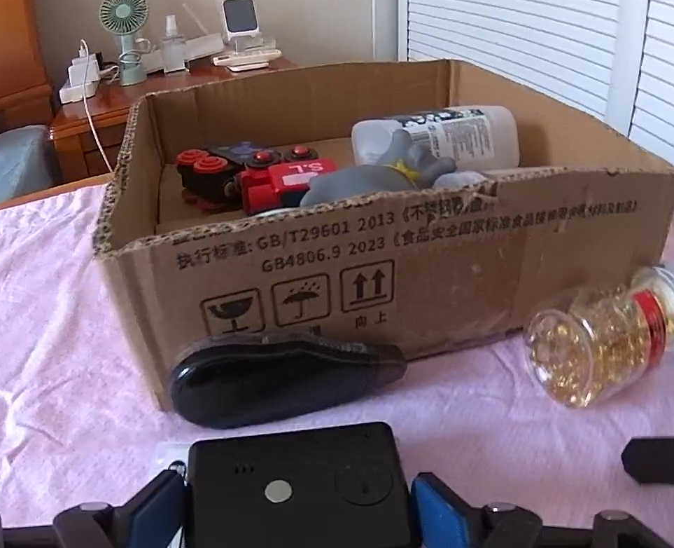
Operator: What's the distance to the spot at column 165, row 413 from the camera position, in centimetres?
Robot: 19.4
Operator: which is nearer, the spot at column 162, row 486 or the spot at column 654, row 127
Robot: spot at column 162, row 486
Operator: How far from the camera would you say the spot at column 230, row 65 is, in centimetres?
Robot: 98.0
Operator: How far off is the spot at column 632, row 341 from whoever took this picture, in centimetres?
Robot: 17.5
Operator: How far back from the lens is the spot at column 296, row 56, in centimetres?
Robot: 124.1
